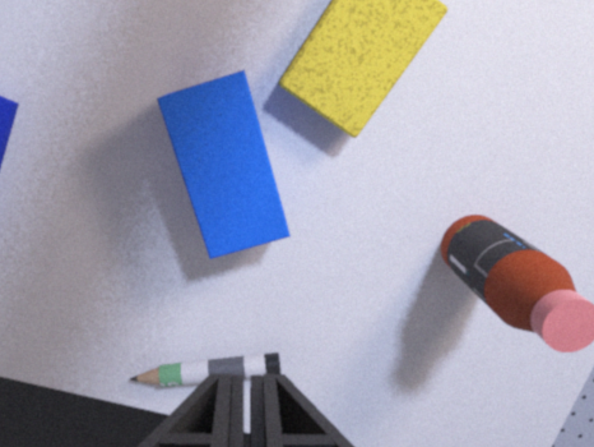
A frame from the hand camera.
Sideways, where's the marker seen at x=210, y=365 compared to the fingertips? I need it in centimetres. left 2.8cm
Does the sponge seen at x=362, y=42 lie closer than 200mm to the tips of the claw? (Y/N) N
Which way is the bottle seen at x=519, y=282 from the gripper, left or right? right
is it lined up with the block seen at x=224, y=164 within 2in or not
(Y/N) Y
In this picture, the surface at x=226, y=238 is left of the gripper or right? left
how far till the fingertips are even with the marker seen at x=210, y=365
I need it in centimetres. 31.4cm
